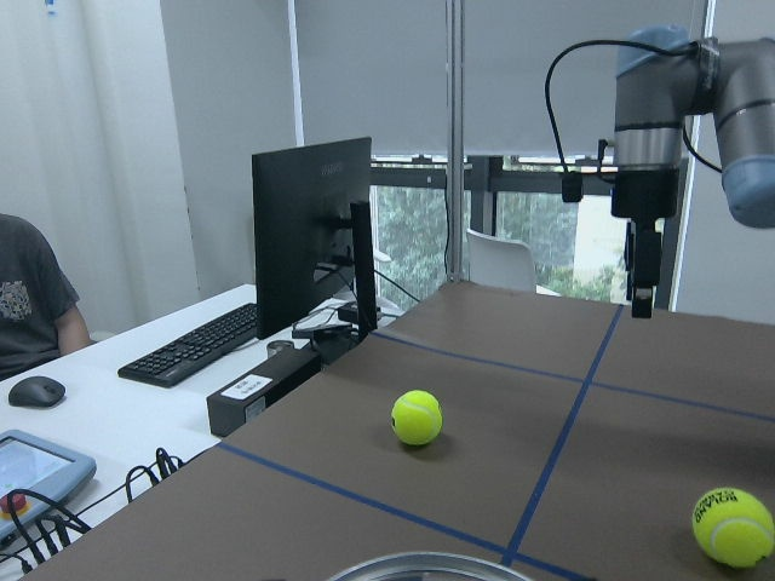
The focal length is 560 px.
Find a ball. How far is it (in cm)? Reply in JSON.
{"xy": [415, 414], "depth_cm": 69.9}
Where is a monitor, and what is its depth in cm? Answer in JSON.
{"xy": [310, 188], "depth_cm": 104.2}
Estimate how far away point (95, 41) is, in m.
2.058
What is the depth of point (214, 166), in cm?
223.3
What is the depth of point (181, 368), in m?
1.130
